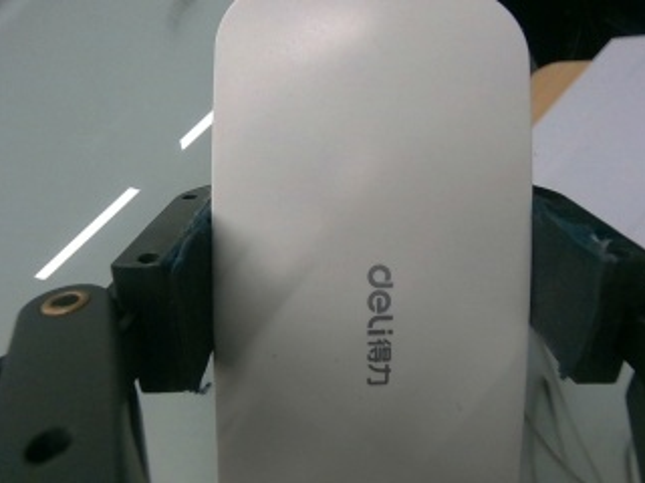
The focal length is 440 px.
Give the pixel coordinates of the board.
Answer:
(39, 151)

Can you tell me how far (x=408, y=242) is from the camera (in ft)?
0.27

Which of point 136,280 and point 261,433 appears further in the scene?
point 261,433

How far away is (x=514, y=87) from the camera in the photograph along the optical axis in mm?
79

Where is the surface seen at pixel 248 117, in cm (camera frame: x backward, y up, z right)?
(-8.0, 2.3, -1.3)

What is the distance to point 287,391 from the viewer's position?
8.4 centimetres

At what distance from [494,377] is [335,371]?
0.105 ft

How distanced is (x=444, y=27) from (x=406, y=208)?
3.4cm

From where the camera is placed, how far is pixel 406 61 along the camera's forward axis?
0.262 feet

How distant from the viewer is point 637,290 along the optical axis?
6.1cm

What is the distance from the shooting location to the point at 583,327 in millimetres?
65

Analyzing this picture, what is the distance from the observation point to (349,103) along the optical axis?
3.16 inches

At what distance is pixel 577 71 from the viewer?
1.390ft

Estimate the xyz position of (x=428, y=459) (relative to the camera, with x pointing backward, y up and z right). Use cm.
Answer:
(-8.8, -4.5, 2.2)

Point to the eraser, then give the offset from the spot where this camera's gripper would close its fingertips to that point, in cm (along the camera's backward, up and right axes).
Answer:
(369, 202), offset (2.6, 0.3, -0.1)

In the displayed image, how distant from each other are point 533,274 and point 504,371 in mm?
20
